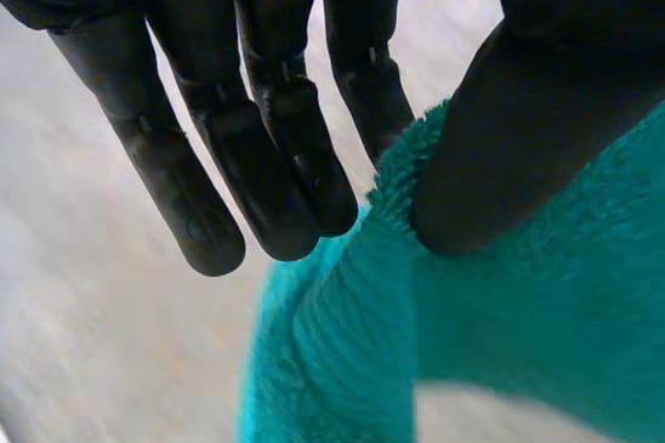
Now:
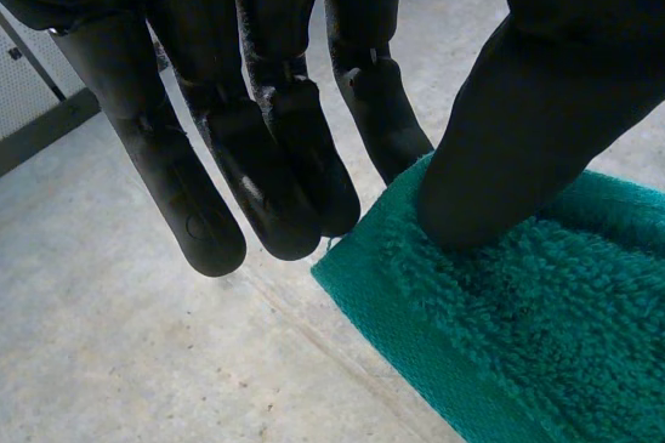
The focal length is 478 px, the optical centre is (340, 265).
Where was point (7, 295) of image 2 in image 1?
out of view
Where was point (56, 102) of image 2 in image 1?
out of view
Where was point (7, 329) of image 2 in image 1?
out of view
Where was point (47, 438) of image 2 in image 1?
out of view
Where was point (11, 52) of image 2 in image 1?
out of view
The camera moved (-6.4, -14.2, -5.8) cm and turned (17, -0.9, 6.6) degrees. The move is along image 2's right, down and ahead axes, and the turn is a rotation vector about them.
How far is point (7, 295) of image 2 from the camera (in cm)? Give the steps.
Match in image 1: out of view, so can't triangulate
Depth by eye ≈ 99.5 cm
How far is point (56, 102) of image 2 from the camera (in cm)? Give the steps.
Match in image 1: out of view, so can't triangulate
Depth by eye ≈ 123.7 cm
